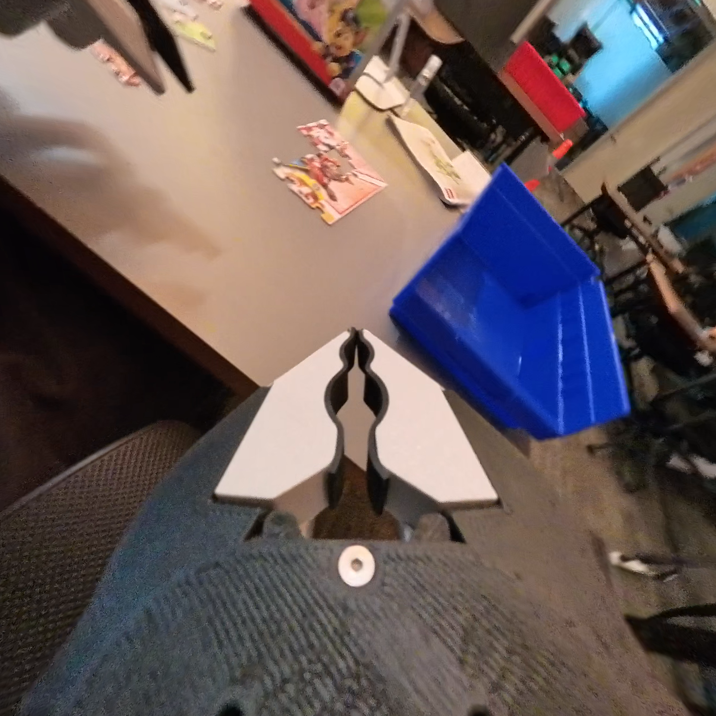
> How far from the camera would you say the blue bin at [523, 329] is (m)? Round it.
0.5 m
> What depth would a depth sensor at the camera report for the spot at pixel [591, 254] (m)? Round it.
4.3 m
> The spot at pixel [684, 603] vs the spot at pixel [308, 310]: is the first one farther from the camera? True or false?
True
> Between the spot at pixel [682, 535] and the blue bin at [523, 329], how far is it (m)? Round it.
2.8 m
